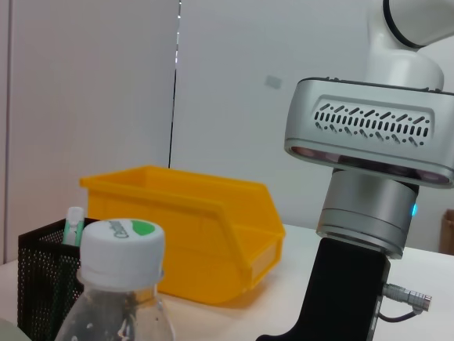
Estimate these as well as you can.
The horizontal direction the yellow trash can at 225,232 must move in the image to reach the bottle cap at 120,249 is left.
Sliding the pen holder at 49,287 over to the yellow trash can at 225,232 would move it in the image in this vertical direction: up.
In this photo, the way the yellow trash can at 225,232 must go, left or right, to reach the pen holder at 49,287 is left.
toward the bottle cap at 120,249, the camera-relative depth direction for the pen holder at 49,287: closer
